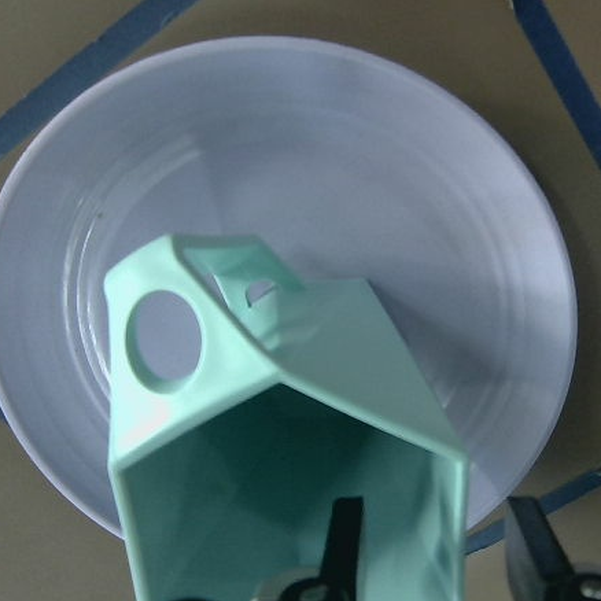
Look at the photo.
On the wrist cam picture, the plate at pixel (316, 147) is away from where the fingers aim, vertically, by 10cm up.
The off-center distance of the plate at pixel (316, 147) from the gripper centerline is 4cm to the left.
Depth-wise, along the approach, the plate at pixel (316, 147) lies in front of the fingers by 6cm.
